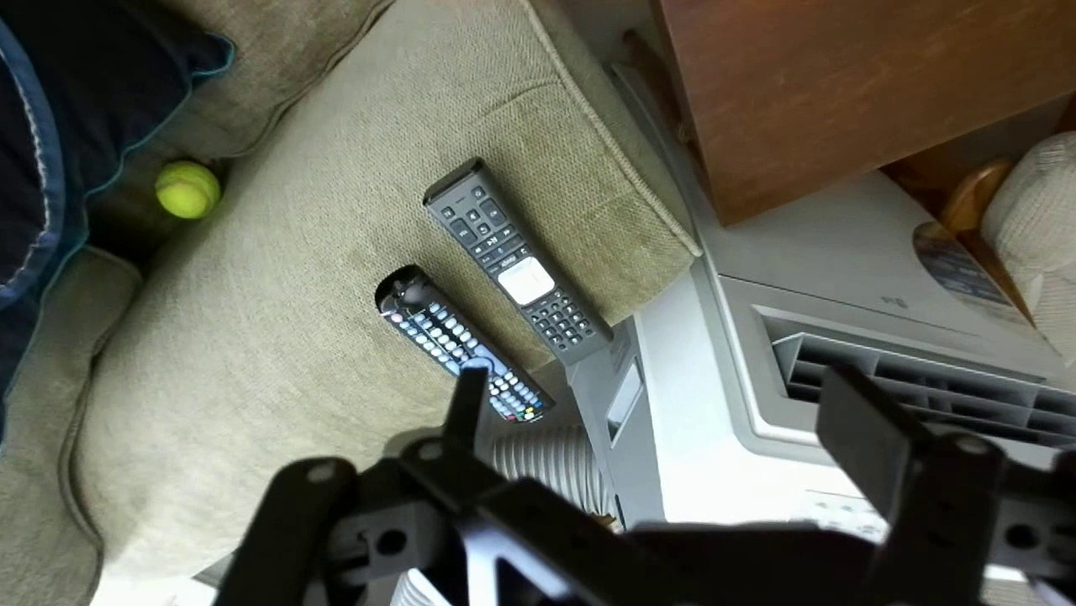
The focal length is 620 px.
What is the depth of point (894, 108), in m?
0.571
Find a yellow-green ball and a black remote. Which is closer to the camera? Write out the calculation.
Yellow-green ball: pixel (186, 190), depth ≈ 67.7 cm
Black remote: pixel (444, 332), depth ≈ 48.1 cm
Depths: 48.1 < 67.7
Closer to the camera: black remote
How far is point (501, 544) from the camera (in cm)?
8.8
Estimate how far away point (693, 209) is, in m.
0.655
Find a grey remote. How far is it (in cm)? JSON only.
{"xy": [495, 241], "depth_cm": 44.4}
